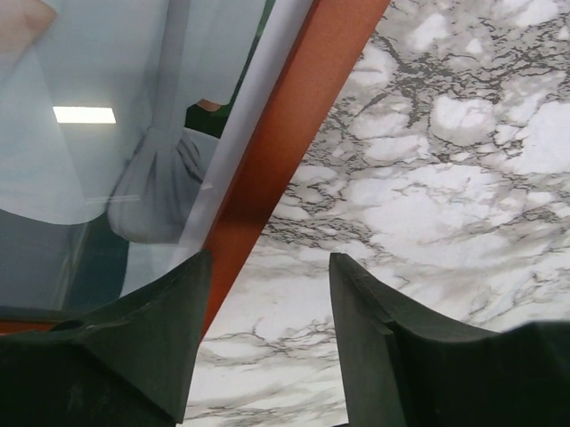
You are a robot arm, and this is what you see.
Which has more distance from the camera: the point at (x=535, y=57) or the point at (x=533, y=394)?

point at (x=535, y=57)

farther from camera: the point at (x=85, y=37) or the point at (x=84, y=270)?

point at (x=84, y=270)

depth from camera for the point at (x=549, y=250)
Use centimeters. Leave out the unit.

25.5

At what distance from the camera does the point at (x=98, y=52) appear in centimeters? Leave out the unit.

10.1

